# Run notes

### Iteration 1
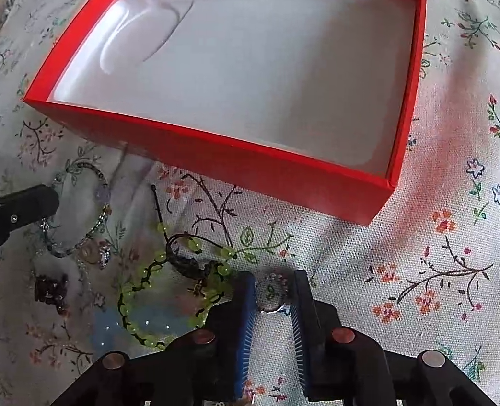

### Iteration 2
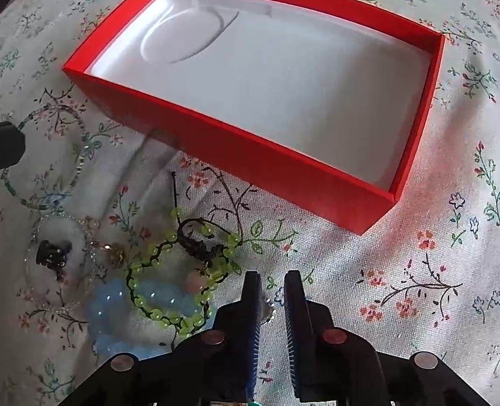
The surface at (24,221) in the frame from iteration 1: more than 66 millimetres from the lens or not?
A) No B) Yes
B

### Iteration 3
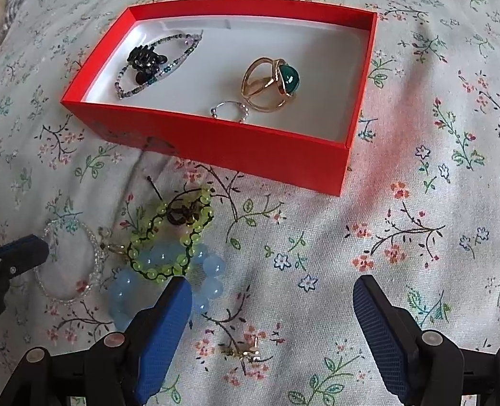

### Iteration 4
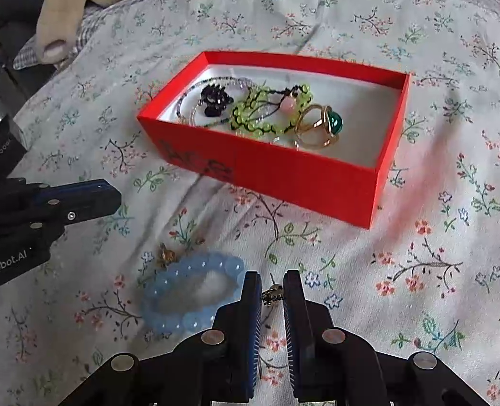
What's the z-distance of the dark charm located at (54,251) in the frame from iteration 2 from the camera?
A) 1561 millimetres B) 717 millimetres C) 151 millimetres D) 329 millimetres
C
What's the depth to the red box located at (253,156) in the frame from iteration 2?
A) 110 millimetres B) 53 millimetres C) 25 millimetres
A
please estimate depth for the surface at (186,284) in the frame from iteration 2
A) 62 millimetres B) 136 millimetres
B
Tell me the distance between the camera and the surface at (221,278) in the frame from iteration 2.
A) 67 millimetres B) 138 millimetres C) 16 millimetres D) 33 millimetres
B
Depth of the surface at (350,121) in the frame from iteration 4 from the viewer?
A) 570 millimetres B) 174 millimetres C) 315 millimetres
B
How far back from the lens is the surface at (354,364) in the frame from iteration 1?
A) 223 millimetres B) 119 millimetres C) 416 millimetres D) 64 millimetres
D
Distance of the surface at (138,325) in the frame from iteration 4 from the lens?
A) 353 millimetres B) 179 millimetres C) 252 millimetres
B
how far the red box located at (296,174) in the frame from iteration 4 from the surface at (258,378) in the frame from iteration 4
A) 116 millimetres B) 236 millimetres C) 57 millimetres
A
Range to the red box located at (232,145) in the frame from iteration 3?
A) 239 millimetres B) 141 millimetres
B
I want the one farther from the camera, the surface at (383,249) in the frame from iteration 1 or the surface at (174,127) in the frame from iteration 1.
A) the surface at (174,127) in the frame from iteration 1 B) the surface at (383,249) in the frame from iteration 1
B
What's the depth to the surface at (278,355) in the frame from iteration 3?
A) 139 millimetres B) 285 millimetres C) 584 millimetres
A
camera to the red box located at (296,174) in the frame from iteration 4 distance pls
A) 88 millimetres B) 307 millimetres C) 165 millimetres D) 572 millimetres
C
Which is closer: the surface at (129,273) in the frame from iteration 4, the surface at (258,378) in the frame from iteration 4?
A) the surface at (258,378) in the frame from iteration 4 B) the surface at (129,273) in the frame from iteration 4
A
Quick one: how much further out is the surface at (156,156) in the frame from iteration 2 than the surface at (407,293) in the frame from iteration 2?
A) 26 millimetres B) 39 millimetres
B
